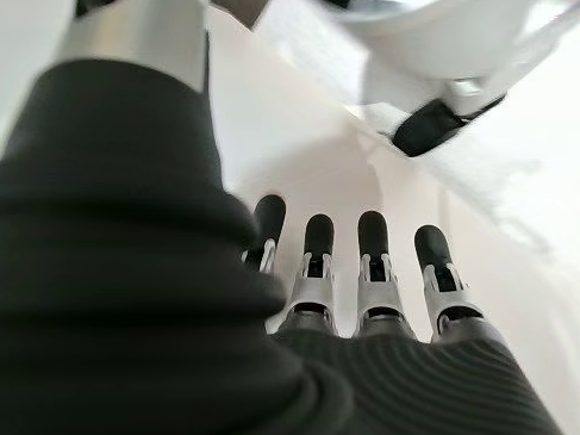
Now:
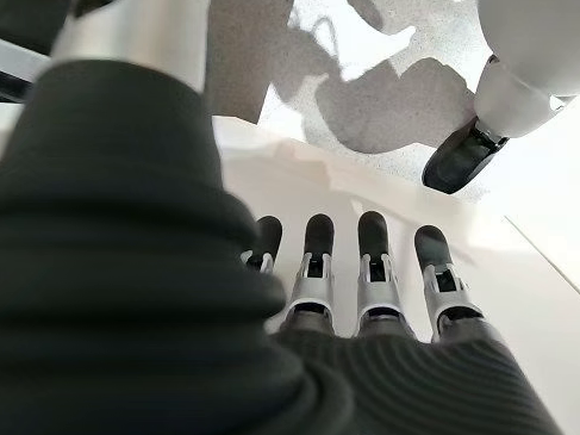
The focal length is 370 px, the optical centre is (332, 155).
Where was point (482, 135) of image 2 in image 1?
[451, 108]
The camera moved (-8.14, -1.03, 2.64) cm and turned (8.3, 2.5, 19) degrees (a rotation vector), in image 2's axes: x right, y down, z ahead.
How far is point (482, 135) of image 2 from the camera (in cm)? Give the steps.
In image 1: (451, 108)
Lens distortion: small
With the camera's turn undone = (451, 108) rotated by (-8.3, -2.5, -19) degrees = (420, 129)
Parallax in x = 420 - 482 = -62 px
Pixels from centre = 420 - 332 = 88 px
Depth = (focal length * move right - pixels from centre * move ahead) / parallax = (370 * (-8.14) - 88 * 2.64) / (-62) = (-3011.8 - 232.32) / (-62) = -3244.12 / (-62) = 52.3 cm
